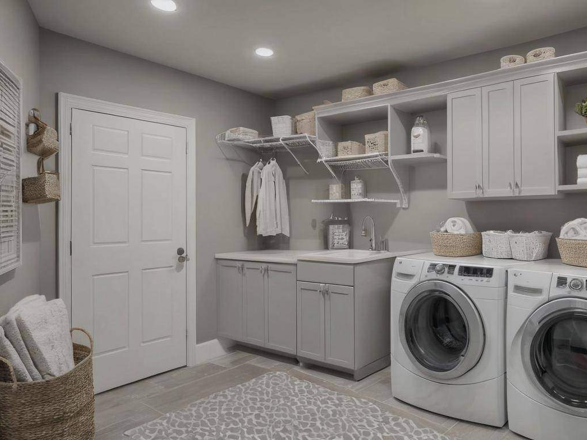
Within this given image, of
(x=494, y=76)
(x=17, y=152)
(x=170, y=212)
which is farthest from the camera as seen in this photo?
(x=170, y=212)

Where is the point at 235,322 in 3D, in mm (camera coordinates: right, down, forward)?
(-521, 934, 3765)

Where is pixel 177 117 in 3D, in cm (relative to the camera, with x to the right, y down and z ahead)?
(-98, -87, 358)

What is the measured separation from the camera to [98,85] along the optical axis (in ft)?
10.3

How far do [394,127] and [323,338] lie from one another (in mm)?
1789

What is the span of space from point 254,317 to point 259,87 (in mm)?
2236

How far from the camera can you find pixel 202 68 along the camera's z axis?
3.60 metres

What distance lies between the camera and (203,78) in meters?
3.82

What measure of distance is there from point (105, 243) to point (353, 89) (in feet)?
7.63

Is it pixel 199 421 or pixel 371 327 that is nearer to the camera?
pixel 199 421

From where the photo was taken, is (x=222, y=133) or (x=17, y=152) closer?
(x=17, y=152)

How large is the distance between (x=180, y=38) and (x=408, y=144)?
77.0 inches

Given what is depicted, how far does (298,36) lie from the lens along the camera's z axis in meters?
2.95

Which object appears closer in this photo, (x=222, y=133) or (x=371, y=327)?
(x=371, y=327)

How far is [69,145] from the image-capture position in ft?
9.80

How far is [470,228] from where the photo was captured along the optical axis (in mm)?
2919

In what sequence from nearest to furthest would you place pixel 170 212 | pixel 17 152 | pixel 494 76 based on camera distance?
pixel 17 152 → pixel 494 76 → pixel 170 212

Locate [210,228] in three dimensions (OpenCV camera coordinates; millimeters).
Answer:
(-756, 82, 3845)

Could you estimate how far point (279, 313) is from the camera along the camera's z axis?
11.4ft

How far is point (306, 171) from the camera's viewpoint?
4.23 meters

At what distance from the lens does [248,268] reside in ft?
12.1

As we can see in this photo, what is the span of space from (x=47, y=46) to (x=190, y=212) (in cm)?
154

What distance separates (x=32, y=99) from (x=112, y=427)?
2065 millimetres
